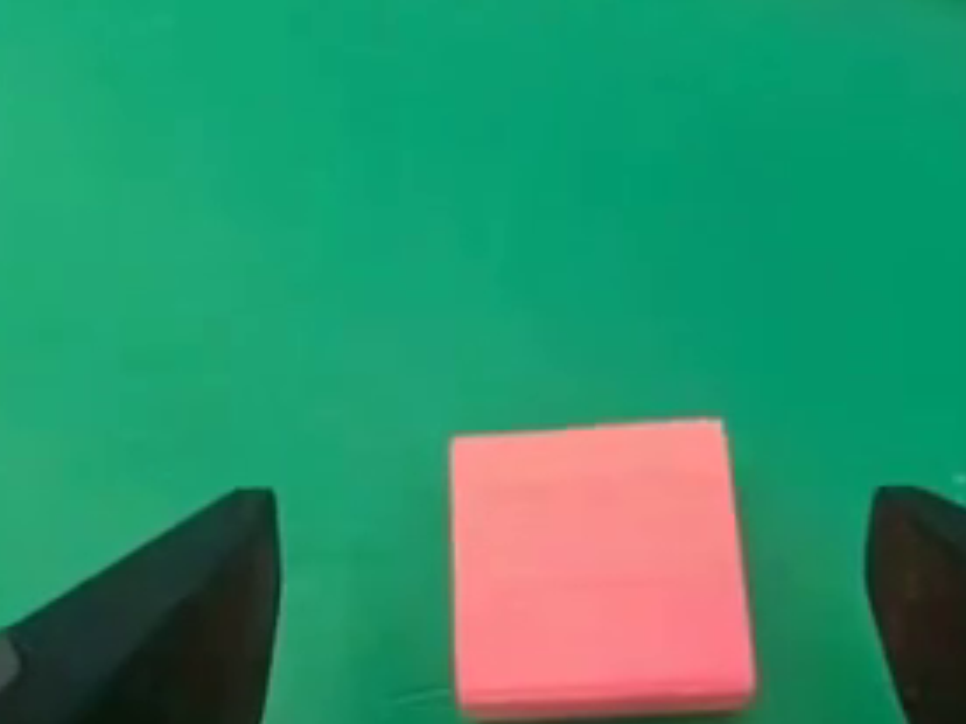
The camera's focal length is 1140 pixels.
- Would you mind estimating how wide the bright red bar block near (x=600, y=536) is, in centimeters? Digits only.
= 3.2
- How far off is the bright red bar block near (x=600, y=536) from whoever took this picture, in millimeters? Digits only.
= 128
